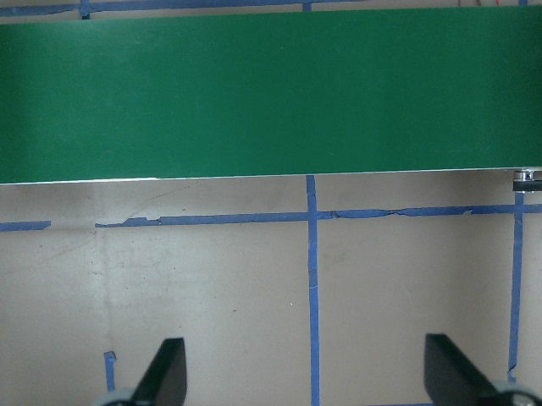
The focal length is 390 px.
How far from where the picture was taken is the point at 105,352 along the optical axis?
0.475 meters

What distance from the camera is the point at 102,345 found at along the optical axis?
47.4 cm

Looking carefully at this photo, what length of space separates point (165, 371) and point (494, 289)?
45.4 centimetres

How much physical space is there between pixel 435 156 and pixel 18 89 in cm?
40.9

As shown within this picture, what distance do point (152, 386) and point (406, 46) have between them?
36.5 cm

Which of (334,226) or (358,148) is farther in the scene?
(334,226)

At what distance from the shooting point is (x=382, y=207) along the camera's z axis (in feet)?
1.487

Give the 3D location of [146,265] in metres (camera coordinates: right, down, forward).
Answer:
(-0.151, 0.074, 0.462)

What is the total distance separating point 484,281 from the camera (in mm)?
462

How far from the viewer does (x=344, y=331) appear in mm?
470

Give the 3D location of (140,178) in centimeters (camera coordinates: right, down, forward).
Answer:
(-13.1, -2.3, 38.2)

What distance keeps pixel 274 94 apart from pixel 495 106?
212 mm

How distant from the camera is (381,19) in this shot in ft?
1.214

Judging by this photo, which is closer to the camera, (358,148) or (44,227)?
(358,148)

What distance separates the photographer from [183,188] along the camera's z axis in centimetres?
45.2

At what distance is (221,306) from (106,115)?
24.8 centimetres

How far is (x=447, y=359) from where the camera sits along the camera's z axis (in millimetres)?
125

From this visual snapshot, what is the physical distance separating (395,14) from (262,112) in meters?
0.155

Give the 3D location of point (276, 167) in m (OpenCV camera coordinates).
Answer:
(0.002, -0.033, 0.378)

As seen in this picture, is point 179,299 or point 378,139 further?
point 179,299

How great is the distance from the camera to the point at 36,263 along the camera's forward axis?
462mm
